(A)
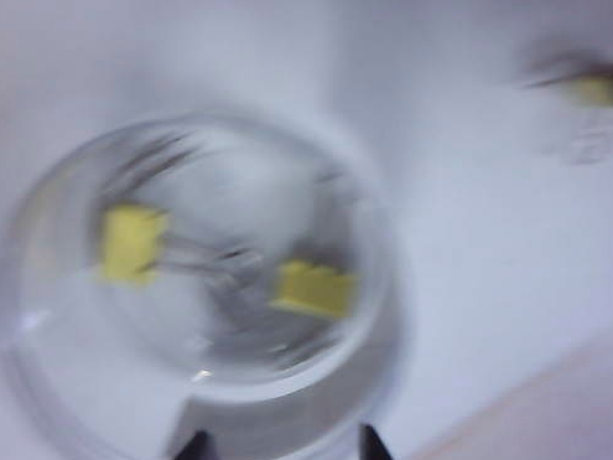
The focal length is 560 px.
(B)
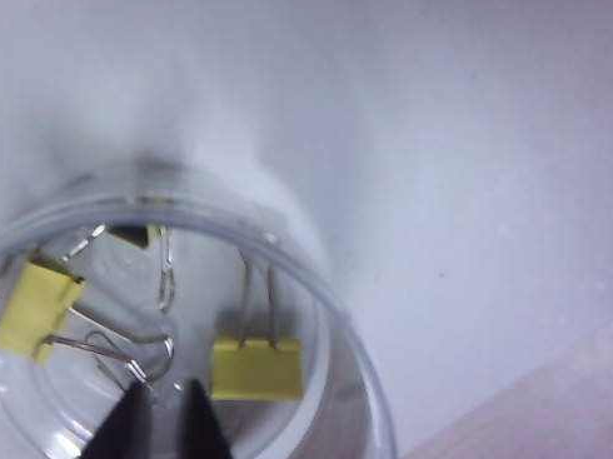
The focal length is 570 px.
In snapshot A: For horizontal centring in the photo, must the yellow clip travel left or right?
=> Right
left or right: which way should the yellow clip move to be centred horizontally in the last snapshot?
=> Right
